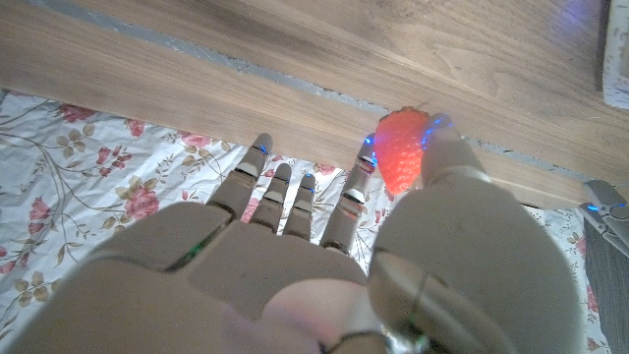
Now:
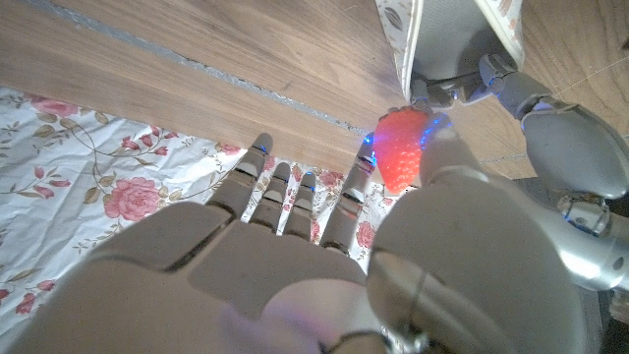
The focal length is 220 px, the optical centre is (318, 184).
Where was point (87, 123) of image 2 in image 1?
[216, 151]
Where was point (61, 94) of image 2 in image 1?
[201, 130]
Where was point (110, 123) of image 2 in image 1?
[231, 150]
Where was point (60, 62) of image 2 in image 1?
[212, 104]
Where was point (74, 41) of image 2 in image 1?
[230, 86]
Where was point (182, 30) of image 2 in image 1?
[331, 62]
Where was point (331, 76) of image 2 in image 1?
[489, 88]
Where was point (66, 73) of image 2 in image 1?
[212, 112]
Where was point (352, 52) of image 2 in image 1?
[538, 56]
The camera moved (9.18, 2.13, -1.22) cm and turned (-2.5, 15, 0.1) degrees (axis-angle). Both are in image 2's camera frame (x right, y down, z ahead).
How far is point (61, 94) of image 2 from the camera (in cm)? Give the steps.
In image 1: (201, 130)
Lens distortion: small, but non-square pixels can throw off triangulation
Depth by eye ≈ 35.6 cm
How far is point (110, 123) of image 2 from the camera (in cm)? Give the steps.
In image 1: (231, 150)
Lens distortion: small
Corrected for the turn = (231, 150) rotated by (2.5, -15, -0.1) degrees = (153, 134)
Shift in x = 153 - 110 = 43 px
Pixels from centre = 153 - 318 = -165 px
Depth = (focal length × move right - pixels from centre × move ahead) / shift = (220 × 9.18 - (-165) × (-1.22)) / 43 = (2019.6 - 201.3) / 43 = 1818.3 / 43 = 42.3 cm
